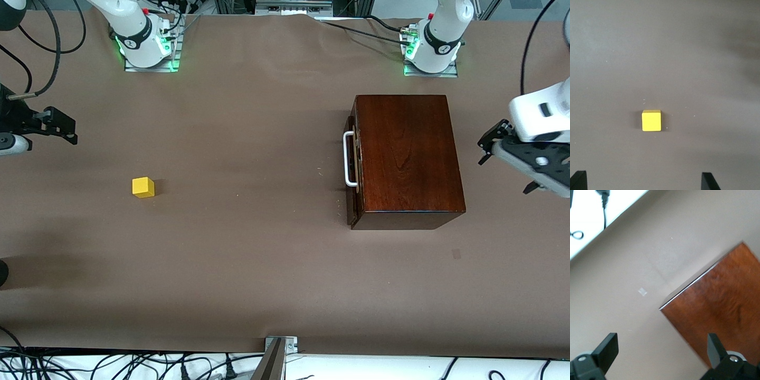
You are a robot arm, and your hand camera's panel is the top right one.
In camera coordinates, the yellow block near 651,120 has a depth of 52.1 cm.
